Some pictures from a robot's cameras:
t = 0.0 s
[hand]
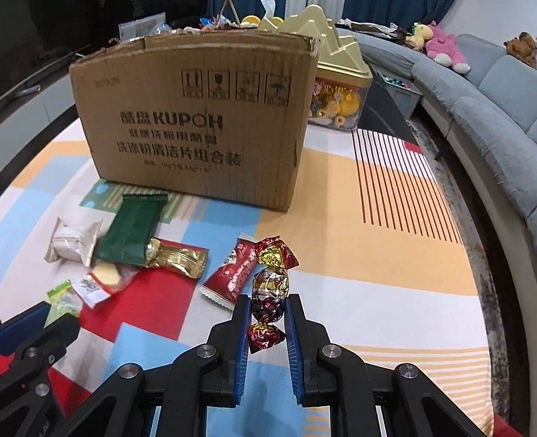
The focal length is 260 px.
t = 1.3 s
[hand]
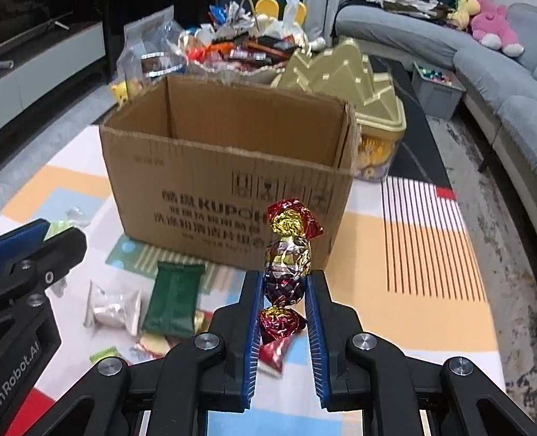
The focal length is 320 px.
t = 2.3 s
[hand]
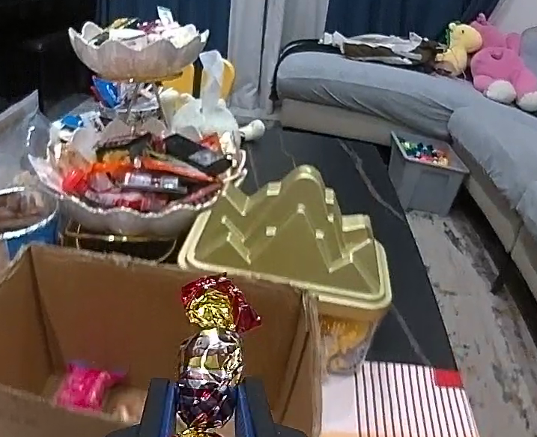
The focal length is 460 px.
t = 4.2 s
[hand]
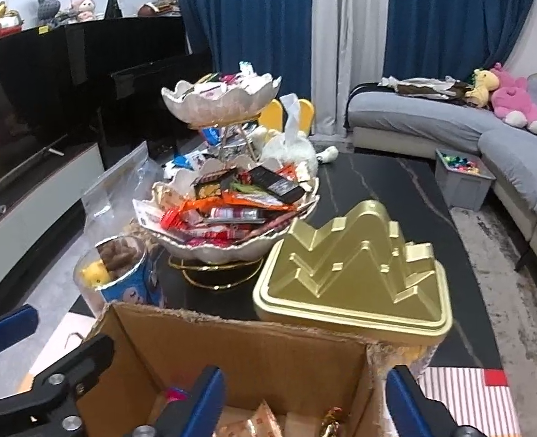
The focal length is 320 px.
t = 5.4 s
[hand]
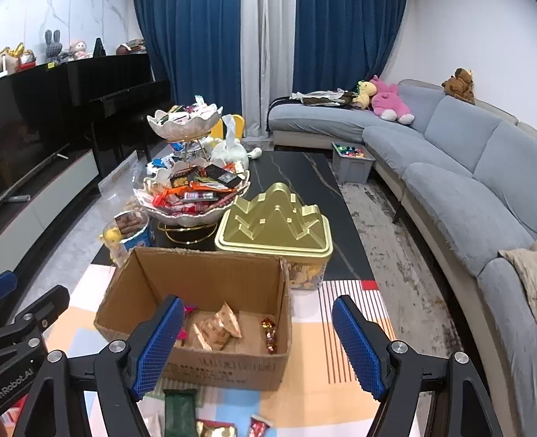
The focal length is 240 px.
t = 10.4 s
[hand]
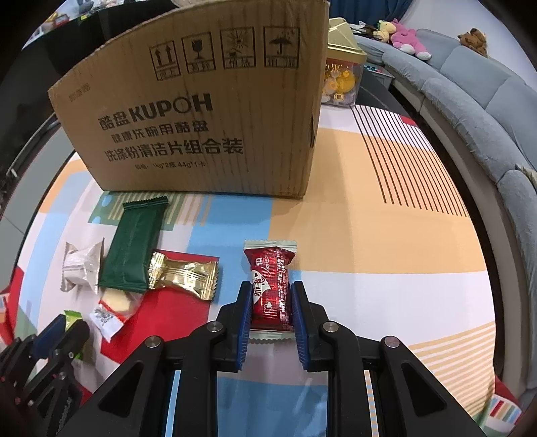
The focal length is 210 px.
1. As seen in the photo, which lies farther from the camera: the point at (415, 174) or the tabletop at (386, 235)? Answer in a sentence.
The point at (415, 174) is the more distant one.
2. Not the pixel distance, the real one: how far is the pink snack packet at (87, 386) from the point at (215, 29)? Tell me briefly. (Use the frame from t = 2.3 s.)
~2444 mm
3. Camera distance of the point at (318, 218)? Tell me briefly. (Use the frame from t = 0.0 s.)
Depth: 257 mm.
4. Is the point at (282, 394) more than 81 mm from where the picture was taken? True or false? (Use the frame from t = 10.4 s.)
true
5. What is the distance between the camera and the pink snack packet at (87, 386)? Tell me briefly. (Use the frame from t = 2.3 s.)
Roughly 353 mm from the viewpoint.
